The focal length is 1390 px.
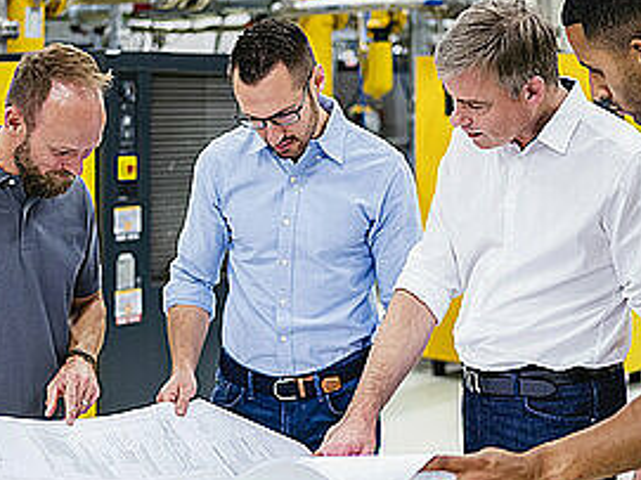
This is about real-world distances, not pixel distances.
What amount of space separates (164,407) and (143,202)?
9.90 ft

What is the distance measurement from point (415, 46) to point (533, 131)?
21.9 feet

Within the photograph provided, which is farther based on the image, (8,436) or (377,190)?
(377,190)

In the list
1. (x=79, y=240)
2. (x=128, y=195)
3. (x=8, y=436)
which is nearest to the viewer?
(x=8, y=436)

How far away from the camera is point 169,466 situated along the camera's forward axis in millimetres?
2284

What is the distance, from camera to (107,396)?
5419 millimetres

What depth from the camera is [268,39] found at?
262 centimetres

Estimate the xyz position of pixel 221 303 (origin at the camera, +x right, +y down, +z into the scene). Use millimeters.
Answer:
(-406, 262, 5730)

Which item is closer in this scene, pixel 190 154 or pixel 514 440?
pixel 514 440

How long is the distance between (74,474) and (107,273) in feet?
10.7

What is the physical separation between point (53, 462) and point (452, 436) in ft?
13.7

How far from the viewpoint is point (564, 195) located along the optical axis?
2.46 metres

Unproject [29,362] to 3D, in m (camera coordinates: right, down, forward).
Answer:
(-0.51, 0.22, 2.46)

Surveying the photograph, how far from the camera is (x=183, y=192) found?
5637 millimetres

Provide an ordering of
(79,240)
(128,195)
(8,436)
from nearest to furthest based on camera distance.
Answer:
(8,436) < (79,240) < (128,195)

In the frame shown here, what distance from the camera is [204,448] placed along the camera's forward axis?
7.86 feet

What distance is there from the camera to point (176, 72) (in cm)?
553

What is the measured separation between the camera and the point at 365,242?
2.85 meters

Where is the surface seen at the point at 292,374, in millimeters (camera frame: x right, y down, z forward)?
(-56, 267, 2766)

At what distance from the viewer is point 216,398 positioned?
9.52ft

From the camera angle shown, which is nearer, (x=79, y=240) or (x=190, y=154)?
(x=79, y=240)

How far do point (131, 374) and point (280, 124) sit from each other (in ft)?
9.71

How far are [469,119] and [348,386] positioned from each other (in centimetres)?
65
